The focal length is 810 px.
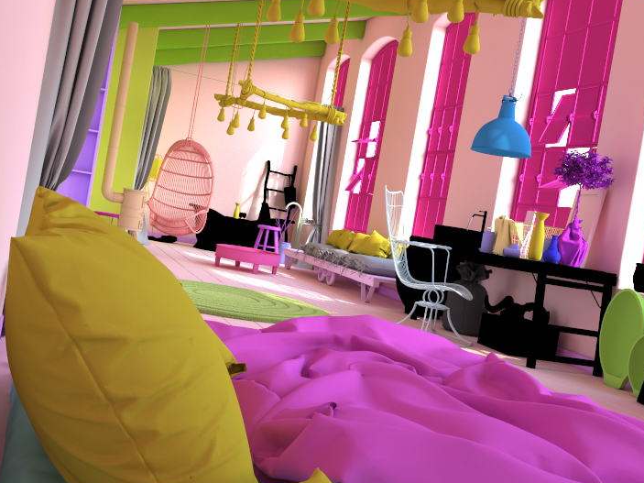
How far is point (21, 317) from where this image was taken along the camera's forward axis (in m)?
1.37

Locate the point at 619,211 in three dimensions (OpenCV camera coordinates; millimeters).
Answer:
(2375, -245, 6663)

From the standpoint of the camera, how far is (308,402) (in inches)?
86.9

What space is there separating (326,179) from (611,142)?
22.8ft

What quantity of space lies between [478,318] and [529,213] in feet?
4.13

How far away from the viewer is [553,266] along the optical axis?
20.8 ft

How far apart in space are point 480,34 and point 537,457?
26.0 feet

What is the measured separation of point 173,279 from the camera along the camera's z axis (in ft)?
5.92

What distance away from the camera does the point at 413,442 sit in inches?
74.3

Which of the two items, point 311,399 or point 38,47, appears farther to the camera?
point 38,47

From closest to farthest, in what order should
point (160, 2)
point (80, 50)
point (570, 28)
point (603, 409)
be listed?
point (603, 409), point (80, 50), point (570, 28), point (160, 2)

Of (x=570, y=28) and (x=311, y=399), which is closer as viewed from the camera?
(x=311, y=399)

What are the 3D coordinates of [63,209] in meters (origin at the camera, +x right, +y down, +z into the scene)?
(-0.61, -0.07, 1.87)

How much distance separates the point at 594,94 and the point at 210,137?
27.8ft

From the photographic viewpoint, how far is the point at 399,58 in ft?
37.8

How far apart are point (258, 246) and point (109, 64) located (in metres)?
5.55

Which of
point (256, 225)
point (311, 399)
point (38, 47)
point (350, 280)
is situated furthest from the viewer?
point (256, 225)

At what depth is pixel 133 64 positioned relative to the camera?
11.0m

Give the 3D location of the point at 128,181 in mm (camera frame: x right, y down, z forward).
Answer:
(-2683, -839, 11119)

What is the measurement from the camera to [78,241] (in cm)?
147

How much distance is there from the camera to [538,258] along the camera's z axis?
6.63 meters

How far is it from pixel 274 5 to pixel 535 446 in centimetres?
404

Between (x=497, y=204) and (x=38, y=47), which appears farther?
(x=497, y=204)
